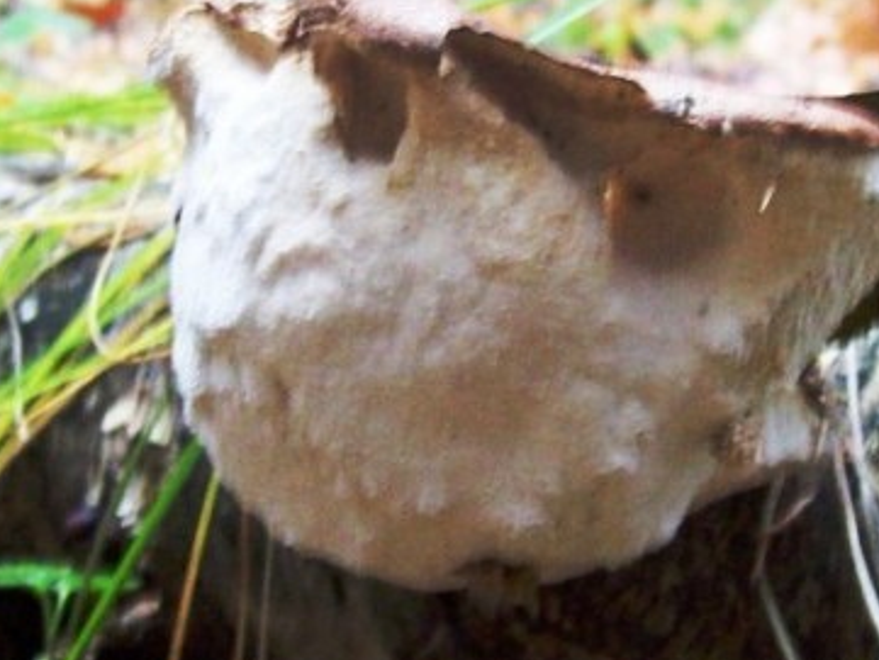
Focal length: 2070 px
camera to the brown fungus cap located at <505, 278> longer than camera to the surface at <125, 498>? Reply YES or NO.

NO.

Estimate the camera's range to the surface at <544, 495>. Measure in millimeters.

About 305 mm.

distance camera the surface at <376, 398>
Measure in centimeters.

About 30.5 cm.

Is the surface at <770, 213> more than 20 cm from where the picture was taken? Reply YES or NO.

YES.

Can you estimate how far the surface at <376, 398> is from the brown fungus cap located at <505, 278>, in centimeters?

About 2.7 cm.

